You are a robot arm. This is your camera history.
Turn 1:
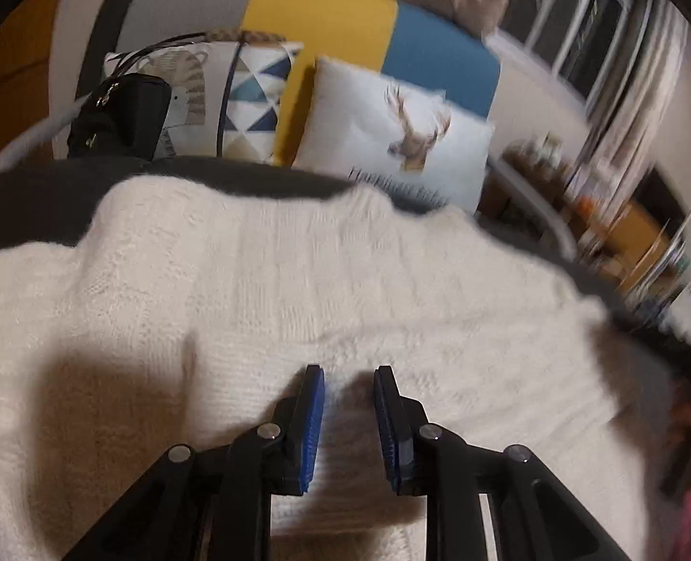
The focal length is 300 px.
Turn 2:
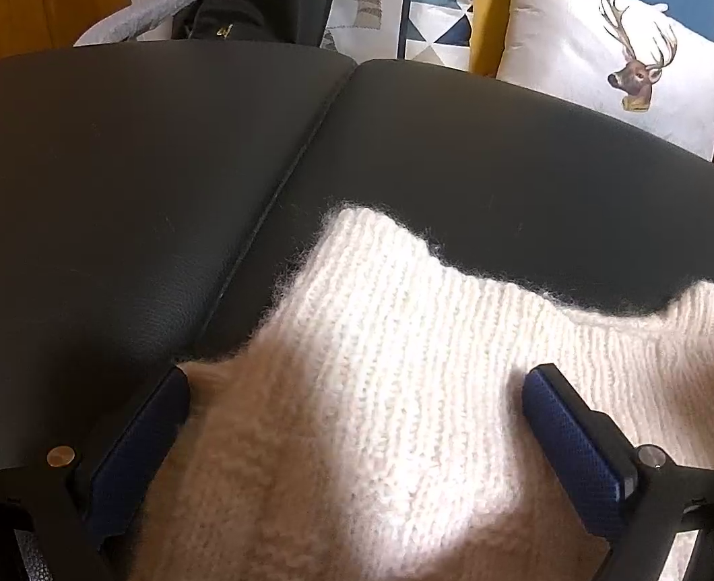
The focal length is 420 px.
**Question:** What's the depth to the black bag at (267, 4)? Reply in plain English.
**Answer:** The camera sees the black bag at (267, 4) at a depth of 52.4 centimeters.

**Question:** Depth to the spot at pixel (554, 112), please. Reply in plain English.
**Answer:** The spot at pixel (554, 112) is at a depth of 28.2 centimeters.

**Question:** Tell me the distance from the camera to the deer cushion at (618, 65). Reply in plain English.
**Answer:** The camera sees the deer cushion at (618, 65) at a depth of 53.5 centimeters.

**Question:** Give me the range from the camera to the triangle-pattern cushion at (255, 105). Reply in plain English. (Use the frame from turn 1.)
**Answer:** The triangle-pattern cushion at (255, 105) has a depth from the camera of 53.6 centimeters.

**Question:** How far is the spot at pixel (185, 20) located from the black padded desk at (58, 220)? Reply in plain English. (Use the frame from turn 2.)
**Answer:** Straight-line distance, the spot at pixel (185, 20) to the black padded desk at (58, 220): 70.7 centimeters.

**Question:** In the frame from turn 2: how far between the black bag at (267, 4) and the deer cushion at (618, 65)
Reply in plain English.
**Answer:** The 3D distance between the black bag at (267, 4) and the deer cushion at (618, 65) comes to 60.3 centimeters.

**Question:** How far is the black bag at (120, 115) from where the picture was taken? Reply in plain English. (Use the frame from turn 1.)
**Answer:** The scene depth at the black bag at (120, 115) is 38.2 centimeters.

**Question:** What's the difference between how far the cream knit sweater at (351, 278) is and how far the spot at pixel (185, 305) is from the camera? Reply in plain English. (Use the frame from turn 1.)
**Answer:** From the camera, the cream knit sweater at (351, 278) is more distant than the spot at pixel (185, 305) by 4.1 centimeters.

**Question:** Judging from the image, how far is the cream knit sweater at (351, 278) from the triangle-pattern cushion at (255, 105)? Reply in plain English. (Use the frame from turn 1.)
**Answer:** The cream knit sweater at (351, 278) and the triangle-pattern cushion at (255, 105) sit about 55.9 centimeters from each other.

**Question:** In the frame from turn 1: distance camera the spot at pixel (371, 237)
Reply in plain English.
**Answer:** The estimated depth of the spot at pixel (371, 237) from the camera is 19.9 centimeters.

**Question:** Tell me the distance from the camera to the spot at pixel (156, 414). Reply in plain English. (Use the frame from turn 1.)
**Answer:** In camera coordinates, the spot at pixel (156, 414) has a depth of 9.4 centimeters.

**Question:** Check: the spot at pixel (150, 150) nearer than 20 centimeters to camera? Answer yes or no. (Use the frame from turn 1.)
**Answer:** no

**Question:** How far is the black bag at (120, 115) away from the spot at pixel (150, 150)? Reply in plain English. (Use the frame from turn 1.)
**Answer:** A straight line from the black bag at (120, 115) to the spot at pixel (150, 150) would be 10.9 centimeters long.

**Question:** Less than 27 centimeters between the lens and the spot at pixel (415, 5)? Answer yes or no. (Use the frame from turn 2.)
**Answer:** no

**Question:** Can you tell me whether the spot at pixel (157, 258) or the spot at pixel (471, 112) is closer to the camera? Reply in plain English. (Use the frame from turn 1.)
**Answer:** Out of the spot at pixel (157, 258) and the spot at pixel (471, 112), closest to the camera is the spot at pixel (157, 258).

